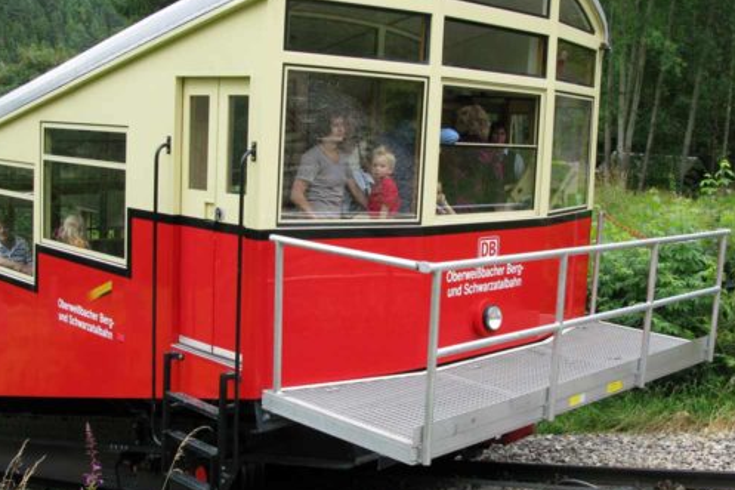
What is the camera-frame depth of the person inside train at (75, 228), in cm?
620.9
